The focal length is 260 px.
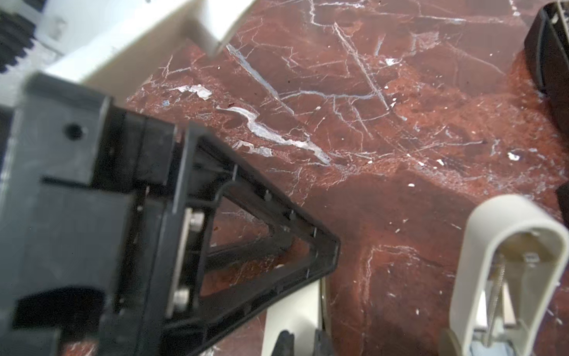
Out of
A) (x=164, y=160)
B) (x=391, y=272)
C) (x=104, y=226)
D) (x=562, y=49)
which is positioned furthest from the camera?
(x=562, y=49)

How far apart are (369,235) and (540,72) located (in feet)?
0.54

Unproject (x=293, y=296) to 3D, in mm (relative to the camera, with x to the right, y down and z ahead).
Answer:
(4, 47, 109)

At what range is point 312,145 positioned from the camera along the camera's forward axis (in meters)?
0.20

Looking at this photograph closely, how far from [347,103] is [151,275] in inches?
7.51

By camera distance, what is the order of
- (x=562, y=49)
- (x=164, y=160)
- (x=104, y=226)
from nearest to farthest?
1. (x=104, y=226)
2. (x=164, y=160)
3. (x=562, y=49)

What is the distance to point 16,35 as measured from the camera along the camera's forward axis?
0.09 metres

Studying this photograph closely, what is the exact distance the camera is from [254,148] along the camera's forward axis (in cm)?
21.2

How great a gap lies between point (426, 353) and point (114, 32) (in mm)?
164

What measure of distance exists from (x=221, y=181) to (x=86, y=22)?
6.8 cm

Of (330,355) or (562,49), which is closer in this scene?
(330,355)

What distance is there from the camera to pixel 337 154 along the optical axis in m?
0.19

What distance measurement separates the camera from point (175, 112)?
263 millimetres

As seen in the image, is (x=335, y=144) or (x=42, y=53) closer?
(x=42, y=53)

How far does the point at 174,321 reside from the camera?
0.07m

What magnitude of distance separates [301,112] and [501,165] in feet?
0.47

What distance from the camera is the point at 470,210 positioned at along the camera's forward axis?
0.473 feet

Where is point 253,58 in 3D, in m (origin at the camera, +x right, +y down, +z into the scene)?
(-0.032, -0.118, 0.287)

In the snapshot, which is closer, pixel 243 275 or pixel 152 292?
pixel 152 292

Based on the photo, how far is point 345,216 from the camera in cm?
16.1

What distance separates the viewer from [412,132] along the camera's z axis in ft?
0.60

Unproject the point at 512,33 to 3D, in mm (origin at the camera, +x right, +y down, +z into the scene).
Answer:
(194, -113, 216)

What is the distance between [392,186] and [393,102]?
74mm
